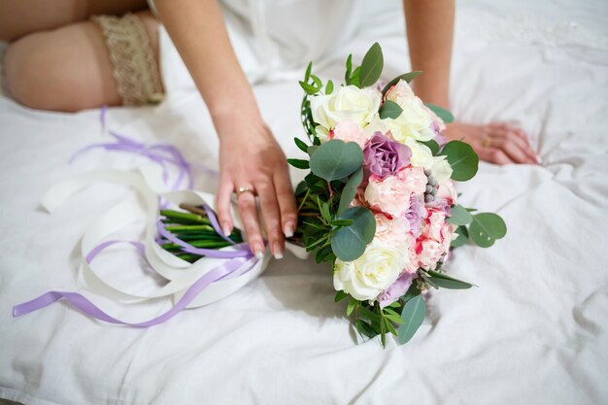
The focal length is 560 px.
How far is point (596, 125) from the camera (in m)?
0.895
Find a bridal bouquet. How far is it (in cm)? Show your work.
Pixel: (385, 194)
Endpoints: (350, 57), (408, 340)
Size in the image = √((408 - 350)² + (340 - 57)²) = 289 px
True size ≈ 34.0 cm
Distance = focal length · true size / size in the image = 560 · 34.0 / 289 = 65.9 cm
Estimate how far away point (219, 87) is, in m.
0.884
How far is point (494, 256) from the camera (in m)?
0.770
